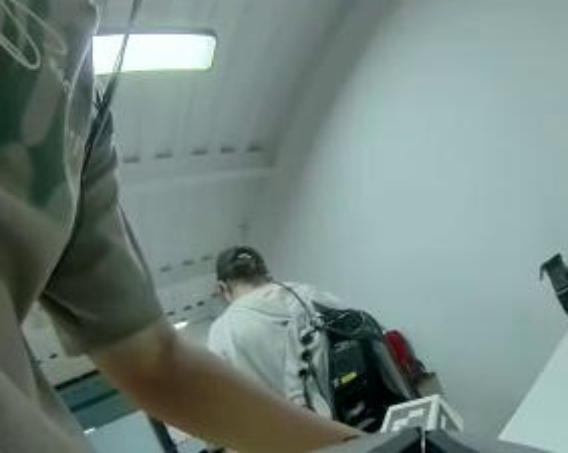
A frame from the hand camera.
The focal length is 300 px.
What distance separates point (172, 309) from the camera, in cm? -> Around 476.5 cm
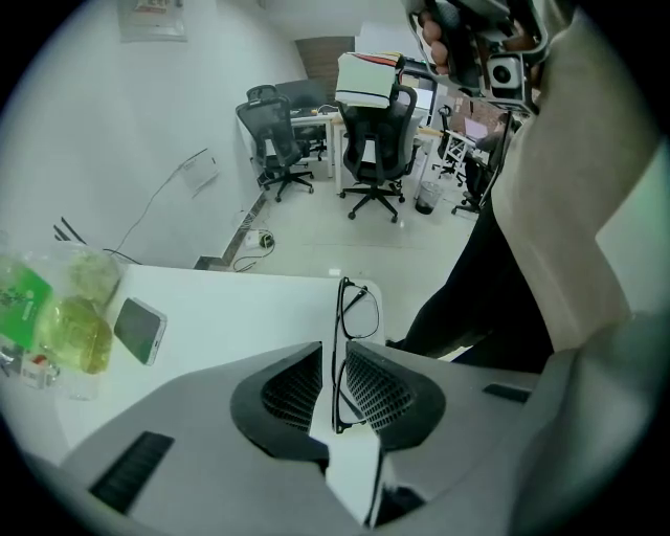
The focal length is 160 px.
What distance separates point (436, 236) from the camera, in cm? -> Around 131.8 cm
